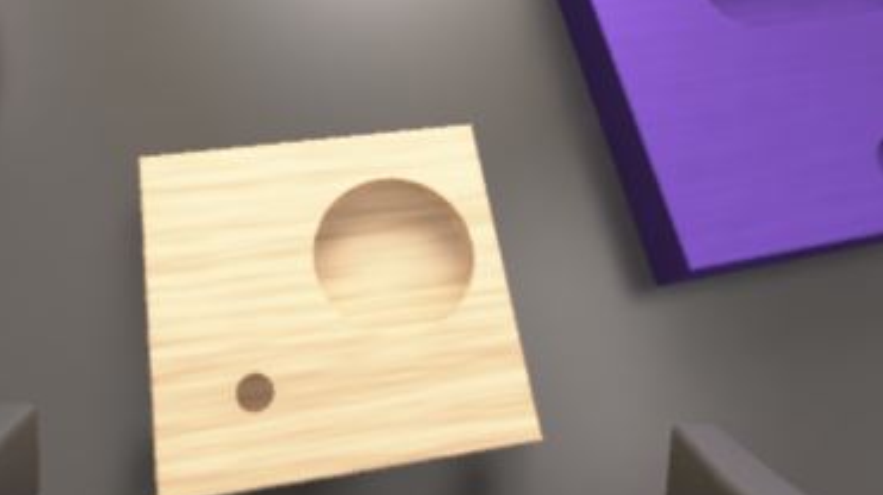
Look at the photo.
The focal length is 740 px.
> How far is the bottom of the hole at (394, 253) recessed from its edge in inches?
0.3 in
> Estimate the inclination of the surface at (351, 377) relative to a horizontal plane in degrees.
0 degrees
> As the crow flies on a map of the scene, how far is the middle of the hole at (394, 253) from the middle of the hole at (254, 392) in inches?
1.9 in
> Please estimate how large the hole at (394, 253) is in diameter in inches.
1.6 in
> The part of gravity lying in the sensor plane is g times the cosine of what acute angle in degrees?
70 degrees
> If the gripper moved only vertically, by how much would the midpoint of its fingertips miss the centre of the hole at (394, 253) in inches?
2.0 in
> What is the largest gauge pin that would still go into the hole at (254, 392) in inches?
0.4 in
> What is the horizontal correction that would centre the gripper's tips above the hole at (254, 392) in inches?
1.0 in
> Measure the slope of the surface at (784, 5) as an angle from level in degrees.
0 degrees
